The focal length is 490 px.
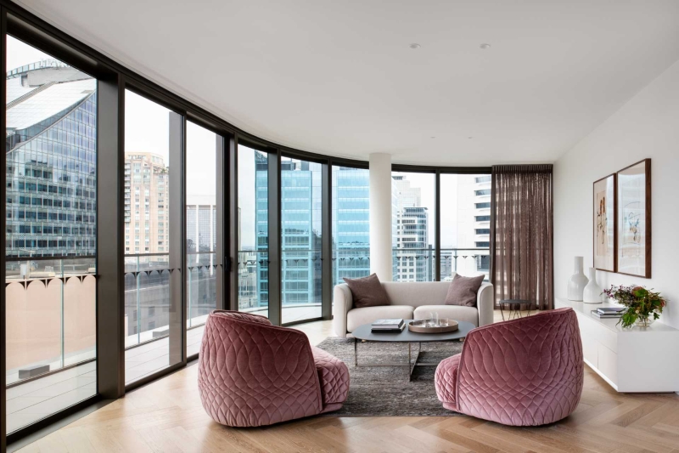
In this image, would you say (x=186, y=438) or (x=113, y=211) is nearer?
(x=186, y=438)

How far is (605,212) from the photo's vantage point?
5.48 m

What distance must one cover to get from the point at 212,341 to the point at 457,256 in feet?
20.3

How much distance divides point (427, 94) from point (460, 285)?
2617 millimetres

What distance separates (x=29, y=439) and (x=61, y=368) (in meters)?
0.50

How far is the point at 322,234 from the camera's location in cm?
749

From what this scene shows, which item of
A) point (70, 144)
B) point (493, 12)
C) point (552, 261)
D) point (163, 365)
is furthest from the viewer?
point (552, 261)

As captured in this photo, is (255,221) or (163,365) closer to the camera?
(163,365)

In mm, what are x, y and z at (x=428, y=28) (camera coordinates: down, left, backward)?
(-1266, -568, -3168)

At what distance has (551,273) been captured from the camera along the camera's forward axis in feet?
27.1

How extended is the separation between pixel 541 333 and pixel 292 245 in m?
4.54

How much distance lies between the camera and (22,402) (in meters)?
3.06

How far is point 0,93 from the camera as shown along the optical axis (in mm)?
2771

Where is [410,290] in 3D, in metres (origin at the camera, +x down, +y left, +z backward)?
(0.84, -0.94, -6.54)

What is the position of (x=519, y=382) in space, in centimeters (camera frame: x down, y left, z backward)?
(96, -111, -307)

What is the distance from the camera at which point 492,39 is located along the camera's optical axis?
3.33 m

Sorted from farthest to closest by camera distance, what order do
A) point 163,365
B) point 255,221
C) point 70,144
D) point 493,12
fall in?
point 255,221 > point 163,365 > point 70,144 > point 493,12

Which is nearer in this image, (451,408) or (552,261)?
(451,408)

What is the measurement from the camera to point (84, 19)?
305cm

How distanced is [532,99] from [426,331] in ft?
7.94

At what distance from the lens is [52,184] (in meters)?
3.31

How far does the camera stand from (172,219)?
4.68 meters

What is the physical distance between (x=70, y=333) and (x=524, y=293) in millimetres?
7021
